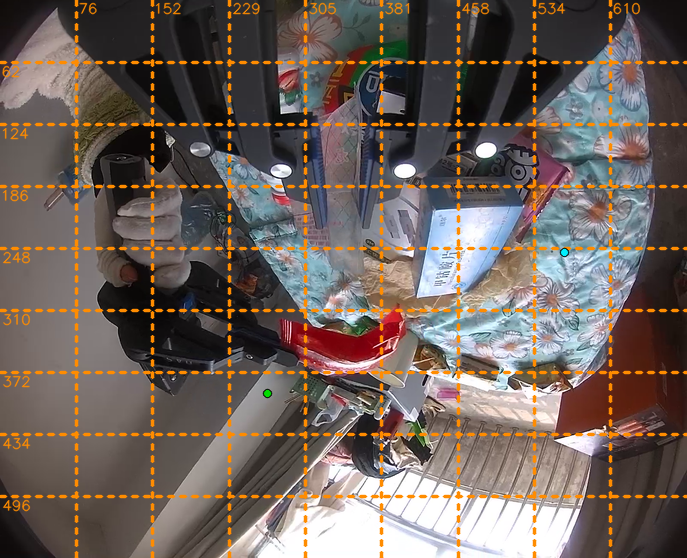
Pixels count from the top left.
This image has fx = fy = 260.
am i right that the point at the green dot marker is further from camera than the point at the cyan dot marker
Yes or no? Yes
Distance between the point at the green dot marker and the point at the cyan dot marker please 150.4 centimeters
